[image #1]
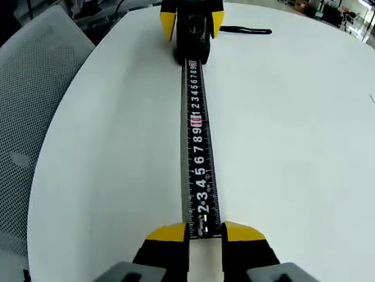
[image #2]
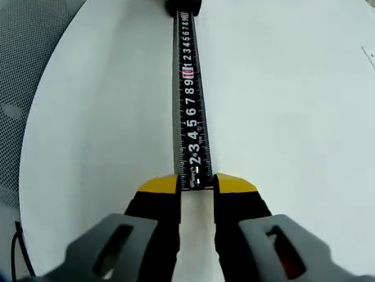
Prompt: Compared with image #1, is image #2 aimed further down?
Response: yes

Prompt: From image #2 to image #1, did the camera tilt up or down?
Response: up

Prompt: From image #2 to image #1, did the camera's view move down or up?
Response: up

